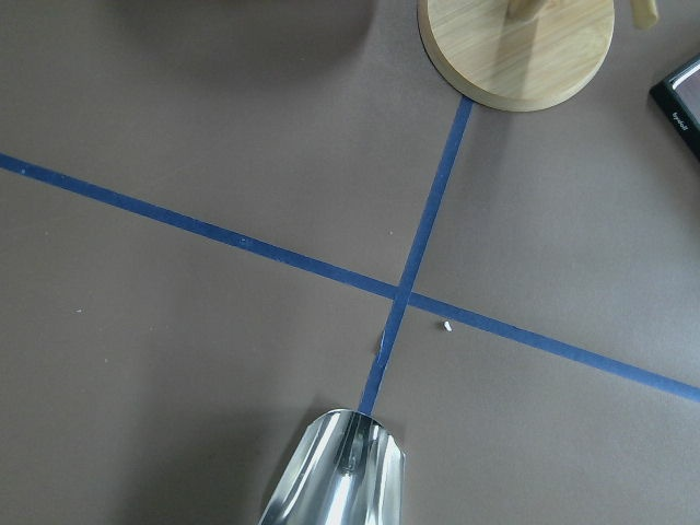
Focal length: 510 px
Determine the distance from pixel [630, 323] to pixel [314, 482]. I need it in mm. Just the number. 256
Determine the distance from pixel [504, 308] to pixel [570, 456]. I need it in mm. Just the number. 116
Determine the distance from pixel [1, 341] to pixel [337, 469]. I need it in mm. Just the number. 248
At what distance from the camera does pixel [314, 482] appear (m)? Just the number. 0.335
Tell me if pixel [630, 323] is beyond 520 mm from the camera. No
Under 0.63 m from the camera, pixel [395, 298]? Yes
